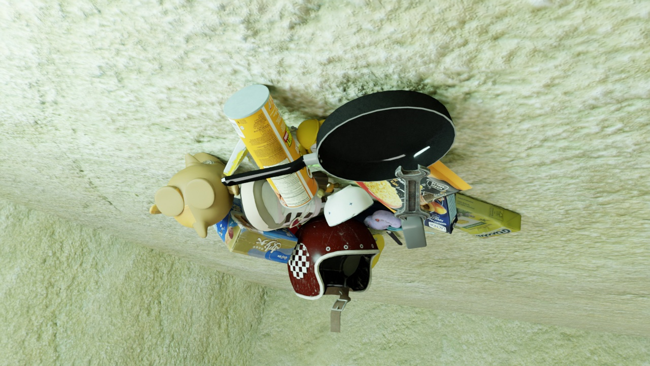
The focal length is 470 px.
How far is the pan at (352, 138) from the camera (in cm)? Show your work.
Edge pixels: (225, 184), (447, 110)
Actual span across the line of sight ~ 35.1 cm
Span in the image = sqrt((447 - 225)**2 + (184 - 110)**2) = 234 px
Depth = focal length * actual span / span in the image = 470 * 35.1 / 234 = 70.5 cm
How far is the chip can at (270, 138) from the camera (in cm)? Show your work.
Edge pixels: (240, 89), (300, 206)
Actual span across the line of sight ~ 21.5 cm
Span in the image = sqrt((300 - 240)**2 + (206 - 89)**2) = 131 px
Depth = focal length * actual span / span in the image = 470 * 21.5 / 131 = 77.1 cm
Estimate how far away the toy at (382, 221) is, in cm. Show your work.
Edge pixels: (363, 220), (401, 220)
Actual span across the line of sight ~ 9.1 cm
Span in the image = 401 - 363 = 38 px
Depth = focal length * actual span / span in the image = 470 * 9.1 / 38 = 112.6 cm
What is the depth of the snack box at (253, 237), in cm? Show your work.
Edge pixels: (219, 221), (287, 262)
Actual span across the line of sight ~ 19.1 cm
Span in the image = sqrt((287 - 219)**2 + (262 - 221)**2) = 79 px
Depth = focal length * actual span / span in the image = 470 * 19.1 / 79 = 113.6 cm
